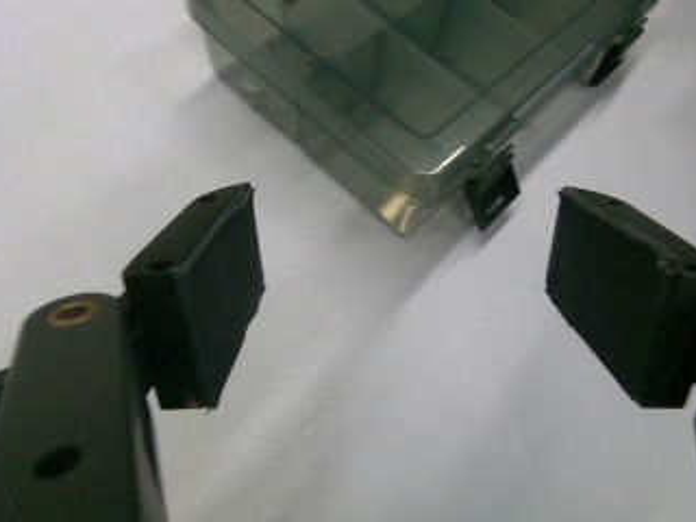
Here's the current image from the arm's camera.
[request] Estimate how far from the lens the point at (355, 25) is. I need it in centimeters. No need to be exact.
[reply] About 19cm.
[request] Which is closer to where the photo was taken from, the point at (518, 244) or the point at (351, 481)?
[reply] The point at (351, 481).
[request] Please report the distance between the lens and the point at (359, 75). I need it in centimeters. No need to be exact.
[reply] About 18cm.
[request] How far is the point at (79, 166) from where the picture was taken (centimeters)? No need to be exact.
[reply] About 20cm.
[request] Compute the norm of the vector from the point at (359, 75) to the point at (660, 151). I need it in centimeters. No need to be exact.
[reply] About 16cm.
